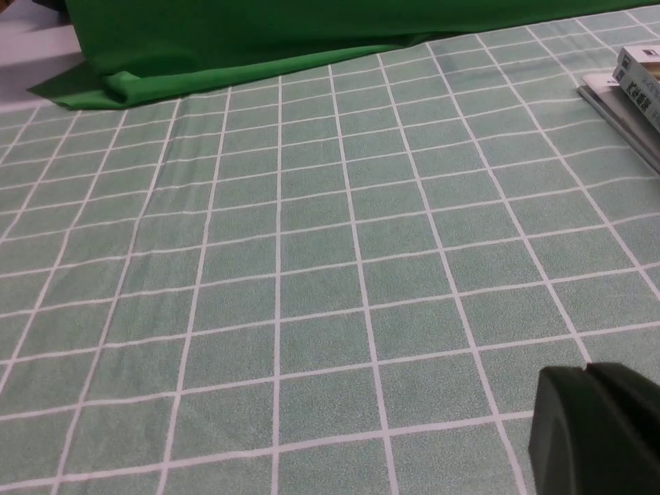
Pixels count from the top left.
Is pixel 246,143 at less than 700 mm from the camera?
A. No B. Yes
B
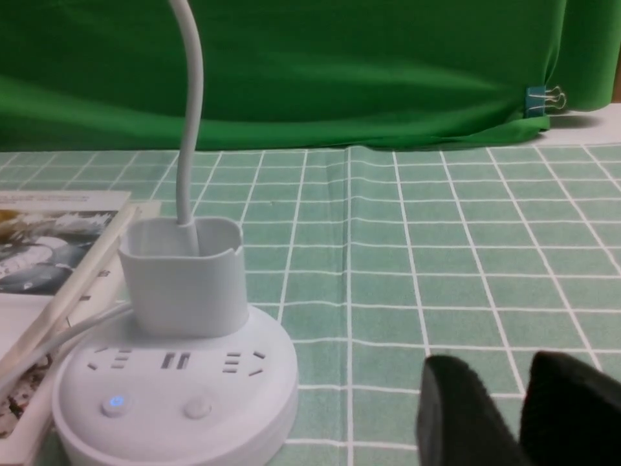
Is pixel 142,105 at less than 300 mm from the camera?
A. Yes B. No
B
